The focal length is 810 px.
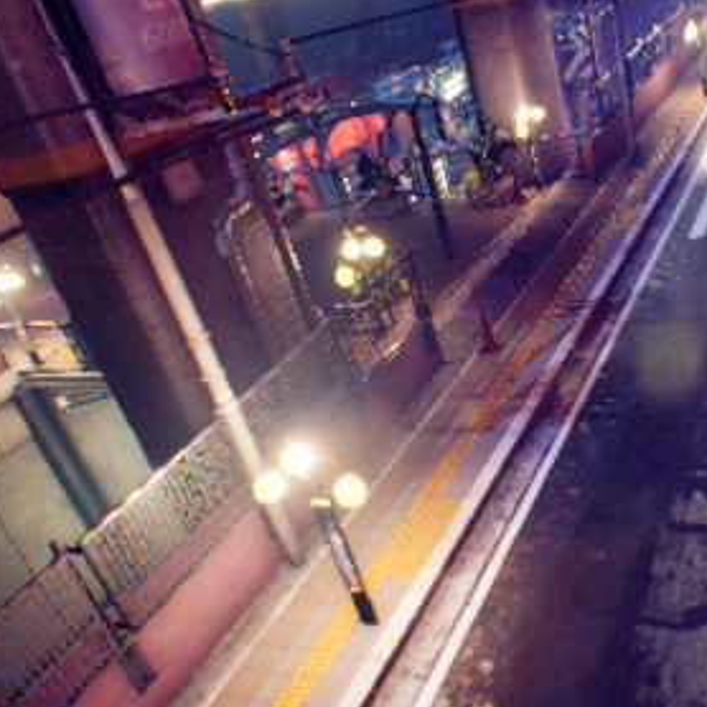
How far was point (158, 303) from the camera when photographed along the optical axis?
1103cm

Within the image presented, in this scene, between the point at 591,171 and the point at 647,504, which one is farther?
the point at 591,171

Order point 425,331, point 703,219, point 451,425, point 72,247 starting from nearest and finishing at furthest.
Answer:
point 72,247, point 451,425, point 425,331, point 703,219

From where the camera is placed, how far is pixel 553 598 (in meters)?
8.51

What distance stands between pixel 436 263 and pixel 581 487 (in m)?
9.15

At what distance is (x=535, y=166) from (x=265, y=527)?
45.5ft

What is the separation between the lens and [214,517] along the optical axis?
9946 millimetres

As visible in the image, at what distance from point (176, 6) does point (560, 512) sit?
672 centimetres

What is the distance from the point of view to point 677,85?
29.0 meters

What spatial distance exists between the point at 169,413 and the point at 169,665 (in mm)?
3769

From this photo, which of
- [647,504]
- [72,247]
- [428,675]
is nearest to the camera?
[428,675]

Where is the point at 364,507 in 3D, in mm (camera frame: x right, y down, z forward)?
(218, 2080, 10939)

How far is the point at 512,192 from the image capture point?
21027mm

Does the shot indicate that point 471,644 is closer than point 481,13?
Yes

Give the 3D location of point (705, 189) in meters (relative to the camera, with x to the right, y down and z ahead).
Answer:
(8.60, -4.00, 18.81)

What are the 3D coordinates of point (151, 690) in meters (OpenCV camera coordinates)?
(-1.97, 3.45, 8.64)

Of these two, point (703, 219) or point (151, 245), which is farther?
point (703, 219)

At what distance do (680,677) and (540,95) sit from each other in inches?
719

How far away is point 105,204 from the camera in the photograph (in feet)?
34.4

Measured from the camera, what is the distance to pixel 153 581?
30.1ft

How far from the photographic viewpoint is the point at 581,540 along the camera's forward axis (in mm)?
9198

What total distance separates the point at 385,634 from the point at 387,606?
43 cm

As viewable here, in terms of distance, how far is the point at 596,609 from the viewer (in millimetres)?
8155
